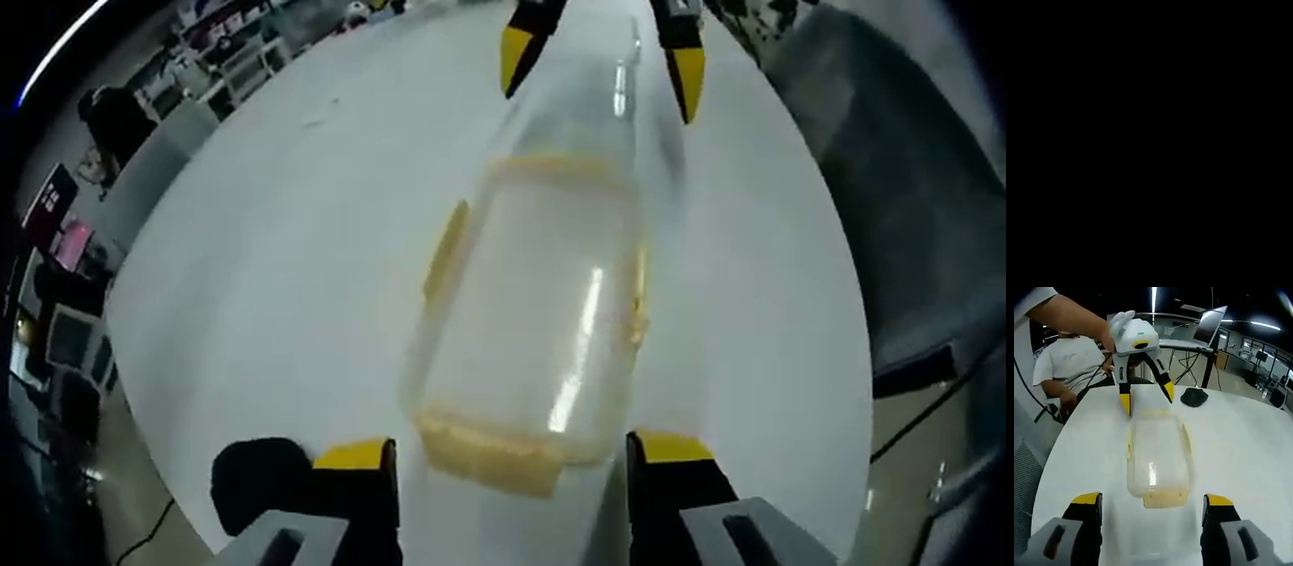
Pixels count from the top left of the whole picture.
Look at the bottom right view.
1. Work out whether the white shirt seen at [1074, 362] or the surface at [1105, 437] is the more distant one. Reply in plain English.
That would be the white shirt seen at [1074, 362].
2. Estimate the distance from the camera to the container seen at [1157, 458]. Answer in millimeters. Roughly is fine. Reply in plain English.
About 205 mm from the camera.
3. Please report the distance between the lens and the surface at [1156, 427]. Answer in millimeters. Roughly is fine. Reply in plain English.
261 mm or so.
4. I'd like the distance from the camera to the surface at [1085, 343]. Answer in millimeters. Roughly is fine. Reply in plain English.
Looks like 645 mm.
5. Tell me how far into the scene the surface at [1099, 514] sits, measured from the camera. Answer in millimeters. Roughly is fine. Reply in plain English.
It's roughly 72 mm from the lens.
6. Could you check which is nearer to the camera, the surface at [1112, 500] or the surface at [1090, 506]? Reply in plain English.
That's the surface at [1090, 506].
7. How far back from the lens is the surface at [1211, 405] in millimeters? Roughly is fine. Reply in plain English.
Its depth is about 341 mm.
